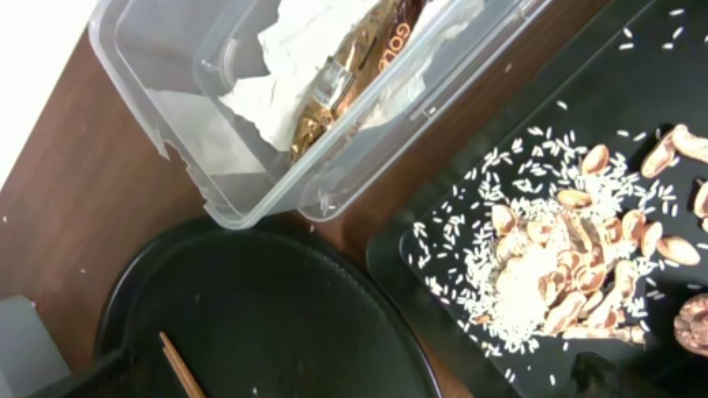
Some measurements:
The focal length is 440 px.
Measured in 3D, the distance from the point at [594, 205] to the point at [321, 241] is 18.7 centimeters.
The point at [594, 205] has a depth from the camera of 26.6 centimeters.
As far as I can tell, the point at [321, 241] is 33.8 centimeters from the camera.
The point at [667, 376] appears at a camera distance of 25.5 centimeters.
The point at [116, 393] and the point at [262, 37] differ in depth, and the closer of them is the point at [116, 393].
The distance separating the point at [262, 37] and the point at [173, 89] is roughly 7.7 centimeters.
From the lens, the point at [338, 218] is about 34.1 centimeters away.
